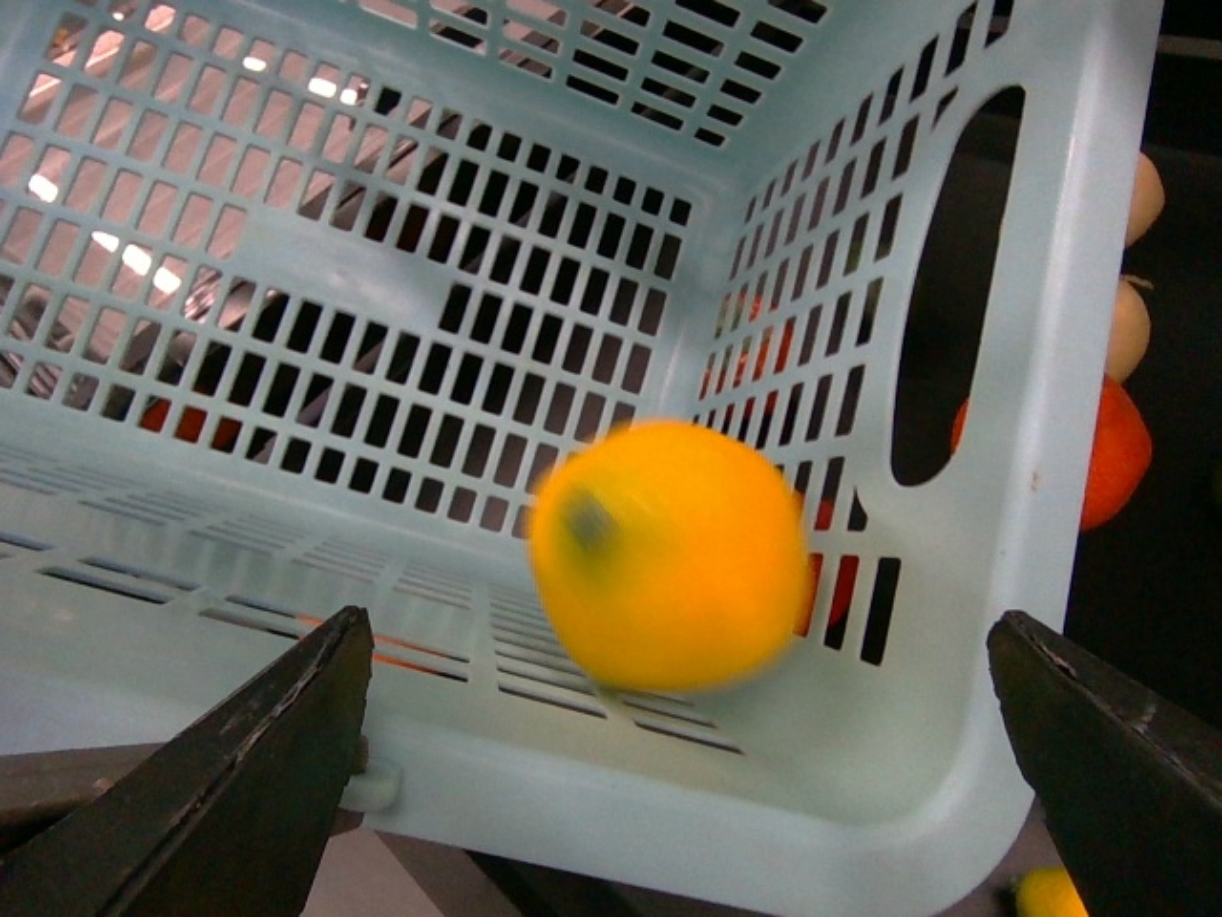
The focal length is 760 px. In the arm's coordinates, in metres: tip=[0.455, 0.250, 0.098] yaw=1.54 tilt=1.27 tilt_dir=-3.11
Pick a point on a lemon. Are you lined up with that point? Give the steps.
Lemon: at (669, 554)
Going straight down, the gripper lands at: (706, 777)
Gap right in the picture ~ -0.007 m
Gap up in the picture ~ 0.062 m
Picture right, in the arm's axes = (cos(yaw), sin(yaw)) = (cos(1.54), sin(1.54)) = (0.031, 1.000)
Picture up, in the arm's axes = (-sin(yaw), cos(yaw)) = (-1.000, 0.031)
Move = gap right * picture right + gap up * picture up = -0.007 * (0.031, 1.000) + 0.062 * (-1.000, 0.031) = (-0.062, -0.005) m
New position = tip + move = (0.455, 0.250) + (-0.062, -0.005) = (0.393, 0.245) m
Distance to move = sqrt((-0.062)**2 + (-0.005)**2) = 0.062 m
Lined up (within 0.02 m)? 0.062 >= 0.02, so no
